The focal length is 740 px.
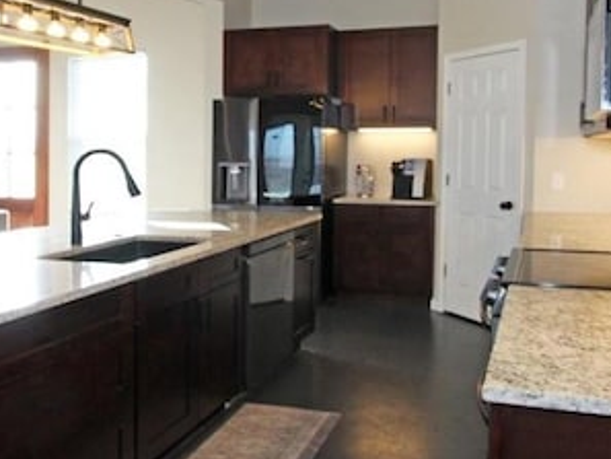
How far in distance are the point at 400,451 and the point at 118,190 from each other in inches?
175

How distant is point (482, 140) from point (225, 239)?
273cm

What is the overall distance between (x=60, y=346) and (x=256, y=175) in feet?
13.7

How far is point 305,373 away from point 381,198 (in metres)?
2.74

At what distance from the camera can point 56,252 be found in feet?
9.97

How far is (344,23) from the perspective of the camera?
701 centimetres

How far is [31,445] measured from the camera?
2237 millimetres

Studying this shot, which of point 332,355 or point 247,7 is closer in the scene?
point 332,355

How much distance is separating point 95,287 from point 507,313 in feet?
4.11

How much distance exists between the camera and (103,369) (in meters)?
2.60

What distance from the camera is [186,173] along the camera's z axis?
21.7ft

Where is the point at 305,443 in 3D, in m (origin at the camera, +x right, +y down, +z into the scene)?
(-0.02, 0.95, 3.51)

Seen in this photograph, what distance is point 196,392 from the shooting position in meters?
3.41

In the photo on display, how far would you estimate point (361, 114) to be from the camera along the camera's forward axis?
6.77m

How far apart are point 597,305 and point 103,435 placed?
166 centimetres

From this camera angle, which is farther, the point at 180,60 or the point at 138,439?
the point at 180,60

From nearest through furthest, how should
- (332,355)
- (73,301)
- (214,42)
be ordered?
1. (73,301)
2. (332,355)
3. (214,42)

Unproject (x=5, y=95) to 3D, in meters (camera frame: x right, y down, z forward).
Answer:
(-3.13, -1.38, 7.30)

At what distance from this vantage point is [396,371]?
15.1 feet

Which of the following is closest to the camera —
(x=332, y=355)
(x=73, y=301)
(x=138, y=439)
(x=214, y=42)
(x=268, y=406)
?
(x=73, y=301)

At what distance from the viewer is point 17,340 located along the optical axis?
214cm

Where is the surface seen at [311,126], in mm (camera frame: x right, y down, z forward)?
(41, -858, 6172)

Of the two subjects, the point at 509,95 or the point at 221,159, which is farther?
the point at 221,159
